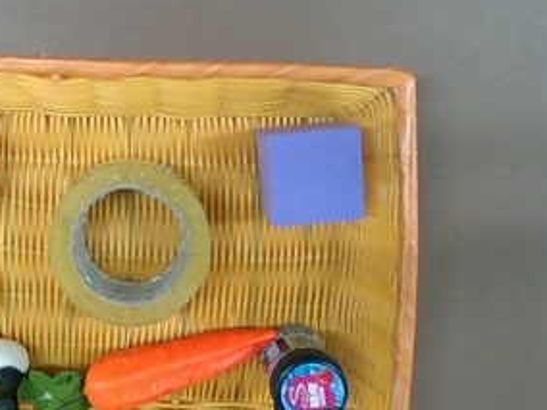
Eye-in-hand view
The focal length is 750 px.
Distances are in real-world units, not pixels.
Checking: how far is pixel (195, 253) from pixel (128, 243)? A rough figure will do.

Pixel (195, 253) and pixel (128, 243) are 7 centimeters apart.

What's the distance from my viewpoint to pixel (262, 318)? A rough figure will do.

In camera coordinates, pixel (262, 318) has a depth of 57 centimeters.

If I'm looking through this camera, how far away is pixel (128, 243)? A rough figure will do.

The distance between the lens and pixel (128, 243) is 55 centimeters.

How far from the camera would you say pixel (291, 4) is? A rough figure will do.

Pixel (291, 4) is at a depth of 54 centimeters.

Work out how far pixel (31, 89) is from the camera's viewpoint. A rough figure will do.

Pixel (31, 89) is at a depth of 49 centimeters.

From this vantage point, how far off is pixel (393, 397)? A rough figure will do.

Pixel (393, 397) has a depth from the camera of 53 centimeters.

